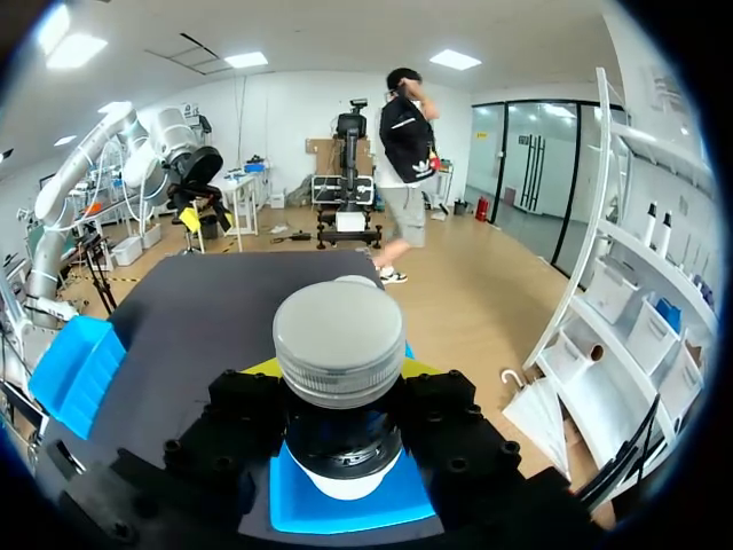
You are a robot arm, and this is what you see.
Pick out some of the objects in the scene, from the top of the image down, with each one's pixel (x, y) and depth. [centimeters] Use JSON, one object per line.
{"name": "cardboard box", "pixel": [326, 151], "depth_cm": 355.5}
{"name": "white storage bin", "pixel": [277, 201], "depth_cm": 380.4}
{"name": "red fire extinguisher", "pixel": [482, 209], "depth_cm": 370.5}
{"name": "white storage bin", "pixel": [152, 235], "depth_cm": 233.0}

